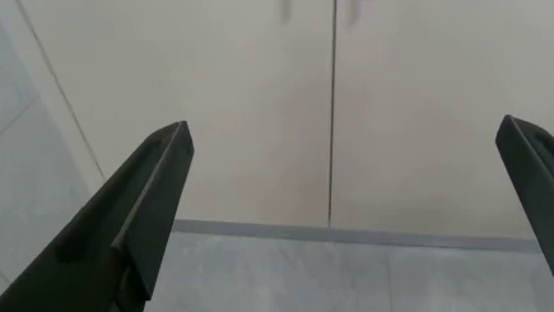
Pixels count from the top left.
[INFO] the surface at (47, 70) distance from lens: 58.6 centimeters
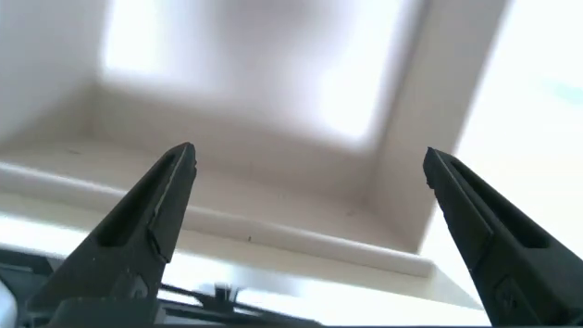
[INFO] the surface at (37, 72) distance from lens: 24.2 centimeters
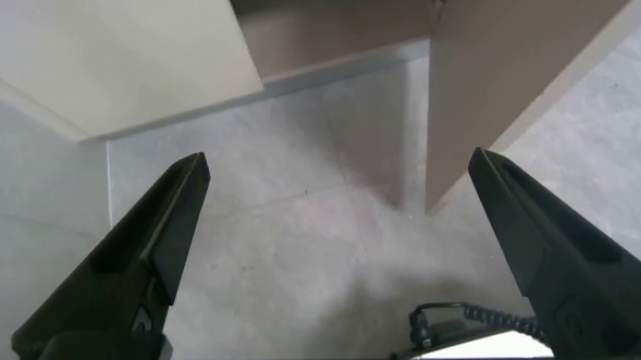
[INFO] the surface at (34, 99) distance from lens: 60.2 centimeters
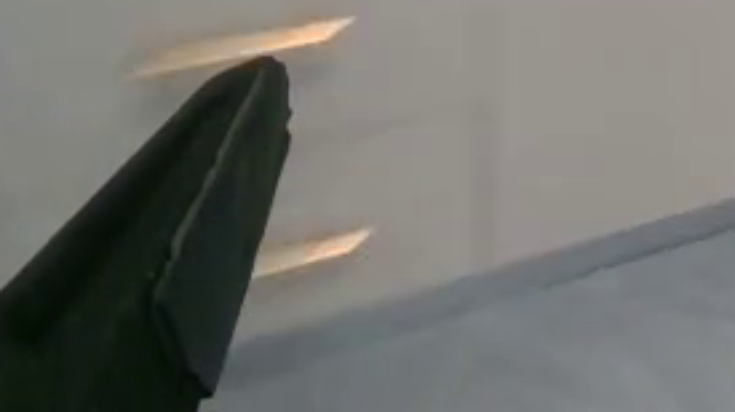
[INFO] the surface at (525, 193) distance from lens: 85.2 centimeters
